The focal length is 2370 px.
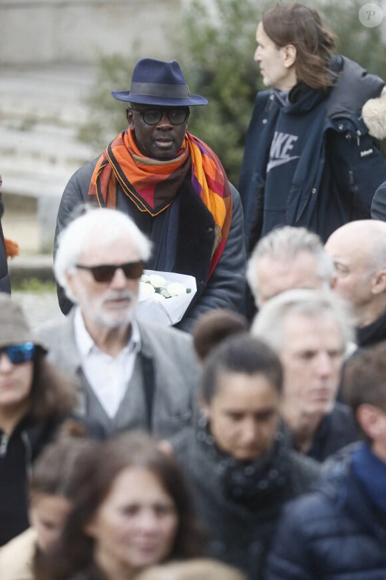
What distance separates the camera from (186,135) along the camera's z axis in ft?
37.2

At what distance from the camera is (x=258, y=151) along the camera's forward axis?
13.5 m

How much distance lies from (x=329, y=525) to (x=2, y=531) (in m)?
1.43

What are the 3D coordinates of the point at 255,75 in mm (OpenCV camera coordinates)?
(548, -1889, 20844)

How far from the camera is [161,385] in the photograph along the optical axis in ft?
25.6

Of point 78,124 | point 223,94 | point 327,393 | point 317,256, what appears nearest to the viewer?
point 327,393

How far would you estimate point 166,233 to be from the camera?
1087cm

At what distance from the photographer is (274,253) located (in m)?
8.56

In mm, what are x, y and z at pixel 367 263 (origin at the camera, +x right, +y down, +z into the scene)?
(696, -108, 9469)

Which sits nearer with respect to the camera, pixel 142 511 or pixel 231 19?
pixel 142 511

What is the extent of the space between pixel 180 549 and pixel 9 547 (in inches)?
43.2

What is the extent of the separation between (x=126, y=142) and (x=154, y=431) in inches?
143

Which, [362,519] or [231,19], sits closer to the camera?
[362,519]

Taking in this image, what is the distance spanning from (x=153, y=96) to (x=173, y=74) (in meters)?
0.28

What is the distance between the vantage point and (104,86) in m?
22.7

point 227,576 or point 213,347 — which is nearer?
point 227,576

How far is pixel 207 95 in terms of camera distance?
20734mm

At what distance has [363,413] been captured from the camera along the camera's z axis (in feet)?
21.0

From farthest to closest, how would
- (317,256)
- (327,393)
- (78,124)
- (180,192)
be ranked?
(78,124) → (180,192) → (317,256) → (327,393)

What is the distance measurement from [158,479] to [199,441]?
0.65 m

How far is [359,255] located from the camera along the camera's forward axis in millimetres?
9523

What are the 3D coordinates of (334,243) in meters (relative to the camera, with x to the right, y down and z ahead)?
(0.58, -0.19, 9.71)

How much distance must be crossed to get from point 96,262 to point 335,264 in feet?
6.21
